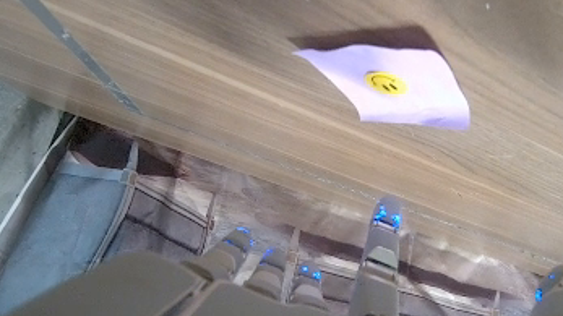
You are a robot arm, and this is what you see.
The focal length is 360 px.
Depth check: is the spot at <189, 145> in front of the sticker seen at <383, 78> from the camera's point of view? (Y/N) N
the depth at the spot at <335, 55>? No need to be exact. 18 centimetres
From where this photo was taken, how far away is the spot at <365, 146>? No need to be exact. 32 centimetres
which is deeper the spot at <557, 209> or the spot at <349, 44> The spot at <557, 209>
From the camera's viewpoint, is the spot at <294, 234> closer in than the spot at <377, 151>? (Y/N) N
